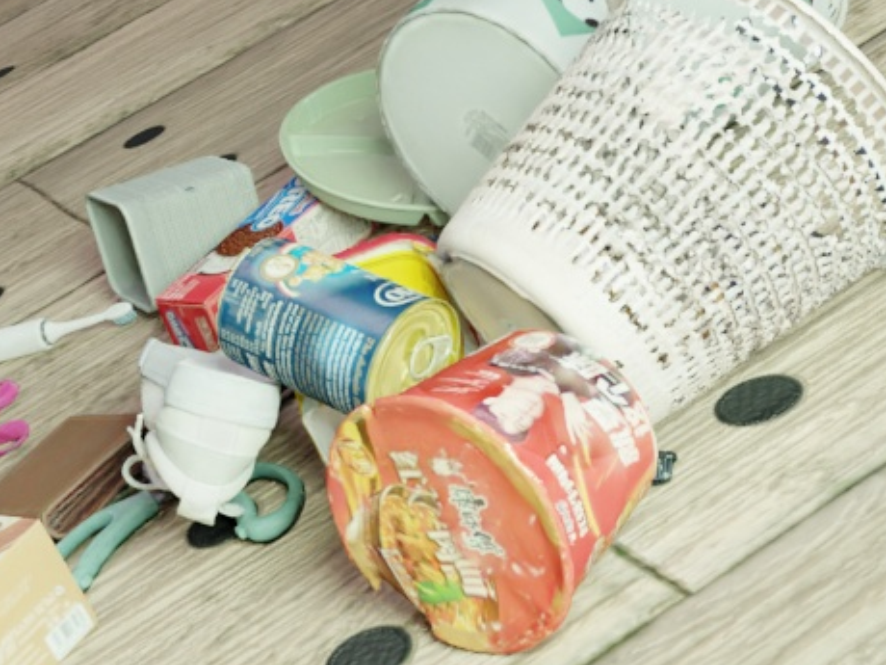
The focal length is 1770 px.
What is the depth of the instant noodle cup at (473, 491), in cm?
85.0
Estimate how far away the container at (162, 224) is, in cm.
138.9
